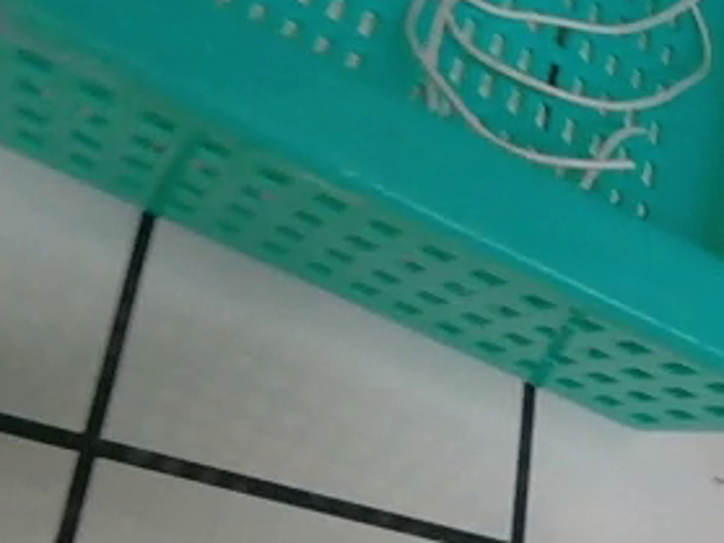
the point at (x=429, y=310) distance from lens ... 22cm.
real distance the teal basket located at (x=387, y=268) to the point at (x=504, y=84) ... 10cm.
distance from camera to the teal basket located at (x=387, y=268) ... 20cm.
